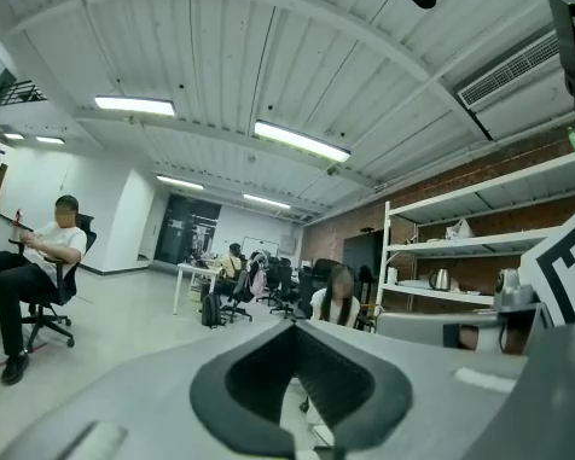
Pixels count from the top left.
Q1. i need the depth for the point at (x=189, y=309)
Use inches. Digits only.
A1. 102.9

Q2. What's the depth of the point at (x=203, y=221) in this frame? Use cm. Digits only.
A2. 471.5

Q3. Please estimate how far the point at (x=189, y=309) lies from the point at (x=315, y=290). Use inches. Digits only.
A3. 86.6

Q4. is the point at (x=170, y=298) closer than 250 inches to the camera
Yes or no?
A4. yes

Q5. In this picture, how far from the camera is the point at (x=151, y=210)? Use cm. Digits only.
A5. 437.5

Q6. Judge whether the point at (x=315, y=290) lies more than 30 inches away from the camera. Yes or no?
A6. yes

